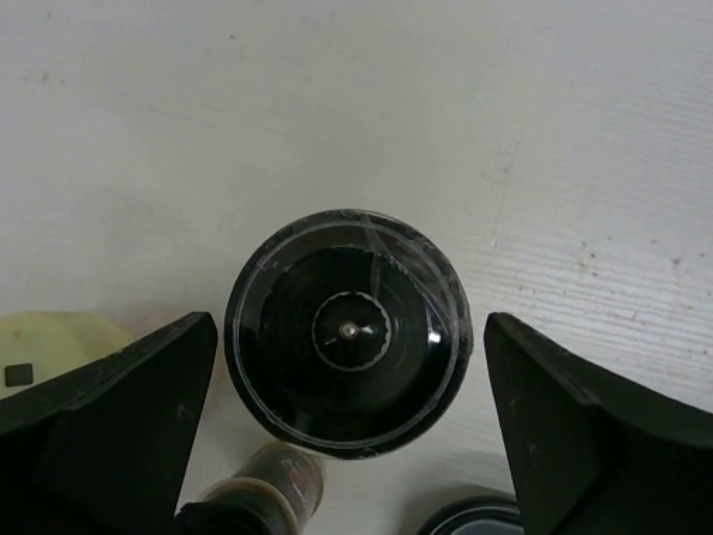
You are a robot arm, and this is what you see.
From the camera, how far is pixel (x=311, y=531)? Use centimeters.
26.1 centimetres
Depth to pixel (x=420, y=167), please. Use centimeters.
27.7 centimetres
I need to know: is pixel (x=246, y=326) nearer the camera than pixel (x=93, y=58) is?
yes
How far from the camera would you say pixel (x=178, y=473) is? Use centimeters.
12.4 centimetres
